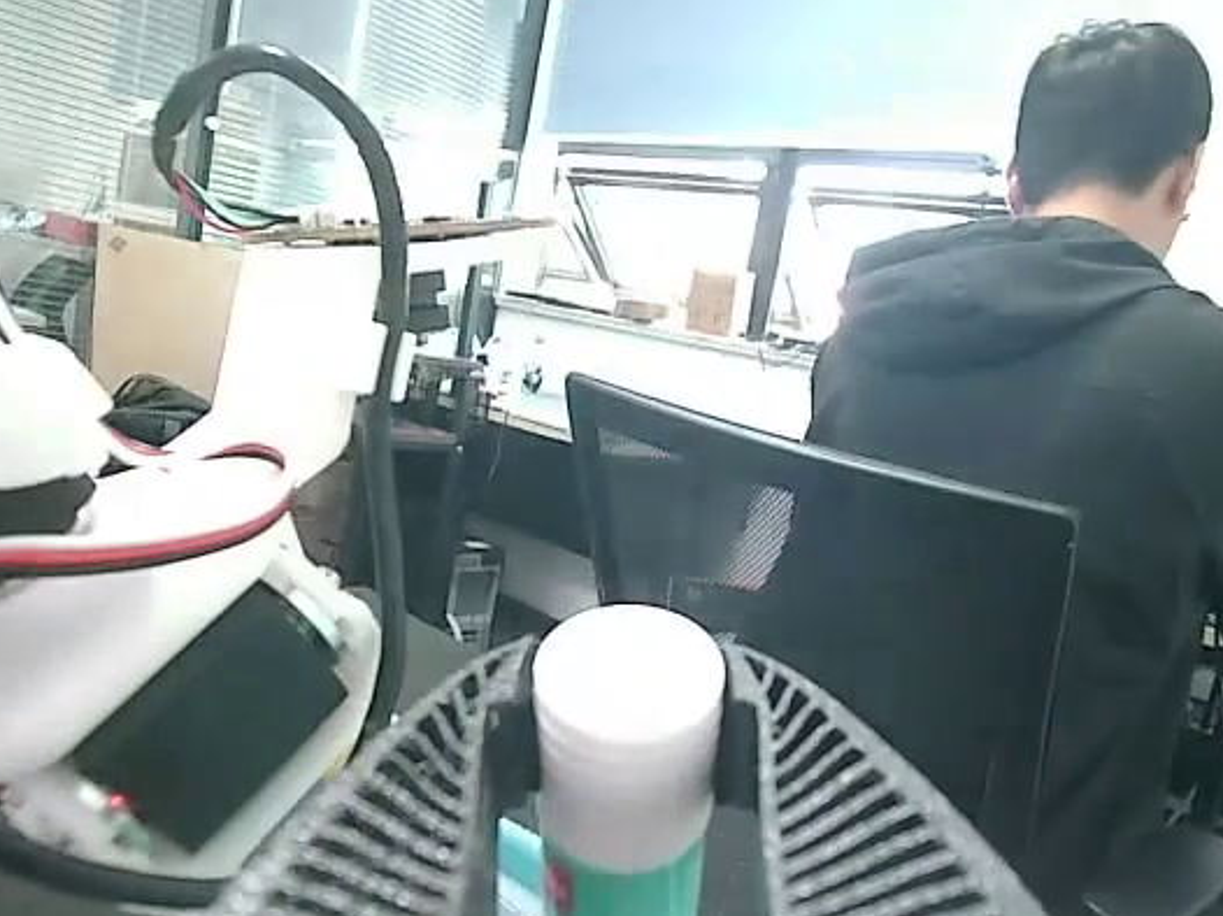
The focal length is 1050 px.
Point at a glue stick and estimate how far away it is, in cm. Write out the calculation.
Position in the image: (626, 677)
Opposite edges: (542, 832), (703, 832)
Size in pixels = 703 − 542 = 161 px
True size ≈ 1.9 cm
Distance from the camera = focal length × true size / size in pixels = 1050 × 1.9 / 161 = 12.4 cm
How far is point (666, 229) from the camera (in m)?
2.451
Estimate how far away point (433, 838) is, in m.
0.093
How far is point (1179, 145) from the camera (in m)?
0.876
